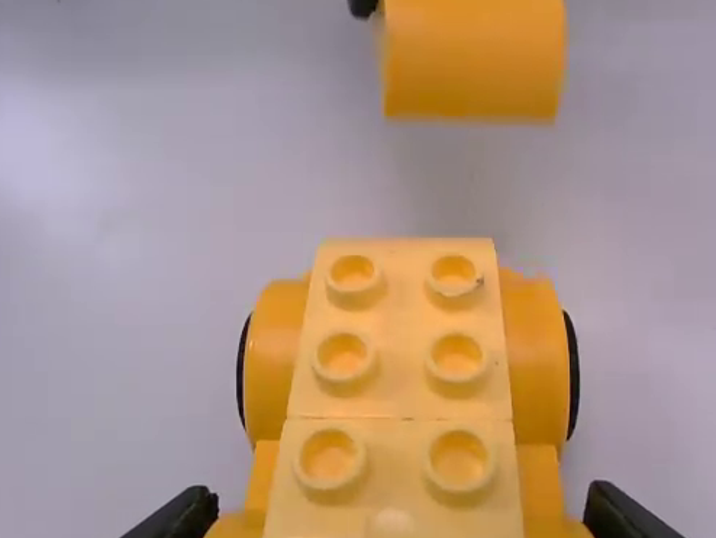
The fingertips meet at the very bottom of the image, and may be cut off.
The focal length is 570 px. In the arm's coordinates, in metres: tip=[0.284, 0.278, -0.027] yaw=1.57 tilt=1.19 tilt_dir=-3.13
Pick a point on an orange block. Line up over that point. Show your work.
Orange block: at (471, 44)
Where the gripper would land: (401, 516)
Error right in the image: about 0.014 m
Error up in the image: about 0.061 m
Image right, in the arm's axes = (cos(yaw), sin(yaw)) = (cos(1.57), sin(1.57)) = (0.001, 1.000)
Image up, in the arm's axes = (-sin(yaw), cos(yaw)) = (-1.000, 0.001)
Move = error right * image right + error up * image up = 0.014 * (0.001, 1.000) + 0.061 * (-1.000, 0.001) = (-0.061, 0.014) m
New position = tip + move = (0.284, 0.278) + (-0.061, 0.014) = (0.223, 0.292) m
Distance to move = sqrt((-0.061)^2 + 0.014^2) = 0.063 m
Lined up before moving (within 0.02 m)? 0.063 >= 0.02, so no
